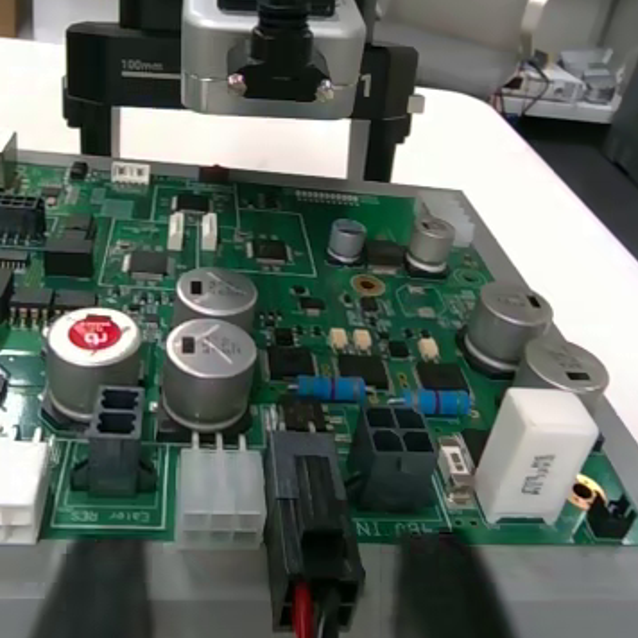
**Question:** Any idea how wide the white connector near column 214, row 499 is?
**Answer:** 1.4 cm.

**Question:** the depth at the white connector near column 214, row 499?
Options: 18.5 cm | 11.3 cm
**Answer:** 11.3 cm

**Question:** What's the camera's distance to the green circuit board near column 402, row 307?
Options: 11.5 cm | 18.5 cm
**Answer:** 18.5 cm

